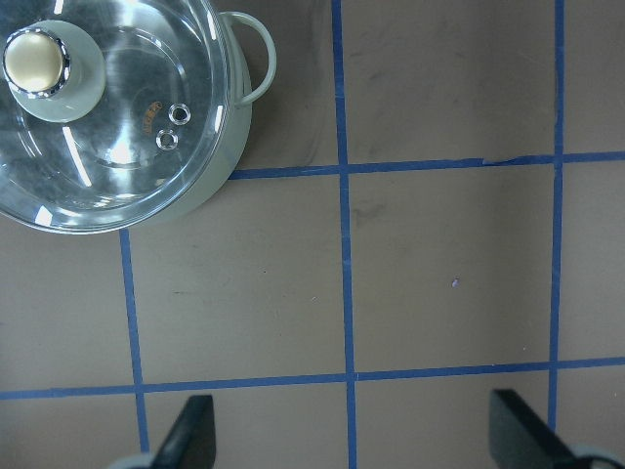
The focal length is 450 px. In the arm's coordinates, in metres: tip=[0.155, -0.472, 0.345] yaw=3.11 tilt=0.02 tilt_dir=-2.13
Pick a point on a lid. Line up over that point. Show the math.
Lid: pixel (133, 136)
Where the gripper would land: (323, 263)
Gap right in the picture ≈ -0.172 m
Gap up in the picture ≈ 0.131 m
Picture right, in the arm's axes = (cos(yaw), sin(yaw)) = (cos(3.11), sin(3.11)) = (-1.000, 0.032)
Picture up, in the arm's axes = (-sin(yaw), cos(yaw)) = (-0.032, -1.000)
Move = gap right × picture right + gap up × picture up = -0.172 × (-1.000, 0.032) + 0.131 × (-0.032, -1.000) = (0.168, -0.137) m
New position = tip + move = (0.155, -0.472) + (0.168, -0.137) = (0.323, -0.609) m
Length of the move = √(0.168² + (-0.137)²) = 0.217 m
Lined up before the move (within 0.02 m)? 0.217 ≥ 0.02, so no
